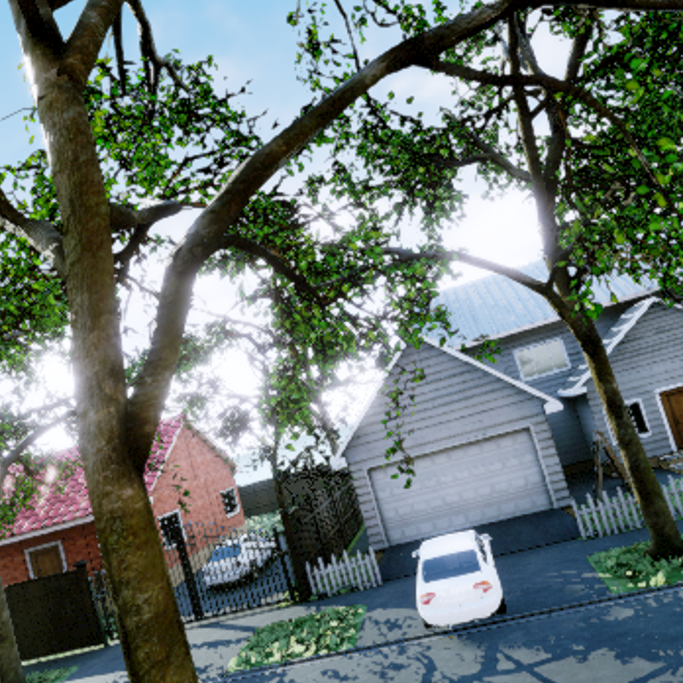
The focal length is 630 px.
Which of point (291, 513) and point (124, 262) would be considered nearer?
point (124, 262)

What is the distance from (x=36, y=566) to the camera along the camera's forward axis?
24.9m

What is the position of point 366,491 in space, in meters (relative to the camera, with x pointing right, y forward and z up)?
(0.71, 19.19, -4.69)

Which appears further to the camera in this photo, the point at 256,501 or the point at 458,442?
the point at 256,501

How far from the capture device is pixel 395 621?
14.0 meters

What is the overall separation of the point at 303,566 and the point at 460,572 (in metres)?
6.14

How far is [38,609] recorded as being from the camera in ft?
61.4

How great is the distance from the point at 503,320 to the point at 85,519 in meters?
18.9

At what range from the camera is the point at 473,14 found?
5187 mm

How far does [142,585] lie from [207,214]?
117 inches

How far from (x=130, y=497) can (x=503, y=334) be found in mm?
22992

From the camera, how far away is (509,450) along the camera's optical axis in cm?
1871

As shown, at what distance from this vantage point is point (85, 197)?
502 centimetres

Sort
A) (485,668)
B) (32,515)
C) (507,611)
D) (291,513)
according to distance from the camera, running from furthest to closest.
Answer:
(32,515) > (291,513) > (507,611) > (485,668)

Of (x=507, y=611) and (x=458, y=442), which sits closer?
(x=507, y=611)

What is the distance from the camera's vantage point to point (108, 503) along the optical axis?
15.3 feet

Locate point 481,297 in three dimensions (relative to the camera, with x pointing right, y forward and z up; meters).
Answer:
(6.49, 29.98, 1.96)

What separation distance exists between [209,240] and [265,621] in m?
14.2

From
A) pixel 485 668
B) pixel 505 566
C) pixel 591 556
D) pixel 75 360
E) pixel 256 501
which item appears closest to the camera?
pixel 75 360

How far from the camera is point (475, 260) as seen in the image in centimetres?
1326

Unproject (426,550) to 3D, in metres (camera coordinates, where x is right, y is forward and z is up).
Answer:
(1.87, 13.86, -4.70)

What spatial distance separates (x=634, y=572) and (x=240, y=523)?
2338 centimetres

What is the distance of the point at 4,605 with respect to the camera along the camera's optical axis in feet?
53.7
